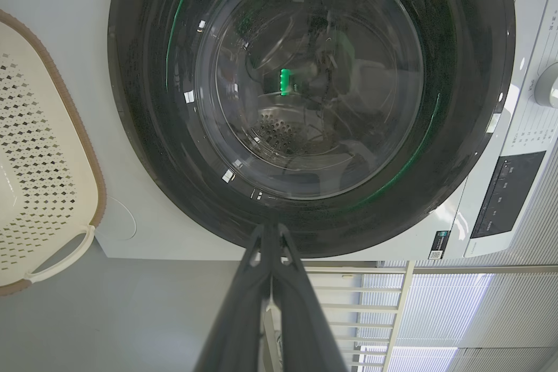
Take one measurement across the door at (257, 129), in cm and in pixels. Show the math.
Physical size ~ 42.6 cm
Edges: (124, 129), (486, 129)
Size in pixels = 486 - 124 = 362 px
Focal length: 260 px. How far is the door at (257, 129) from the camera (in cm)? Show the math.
Distance from the camera = focal length * physical size / size in pixels = 260 * 42.6 / 362 = 30.6 cm
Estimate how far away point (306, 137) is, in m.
0.370
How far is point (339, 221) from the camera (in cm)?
36.3
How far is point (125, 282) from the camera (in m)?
0.604
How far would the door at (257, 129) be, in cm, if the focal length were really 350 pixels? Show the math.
Distance from the camera = focal length * physical size / size in pixels = 350 * 42.6 / 362 = 41.2 cm
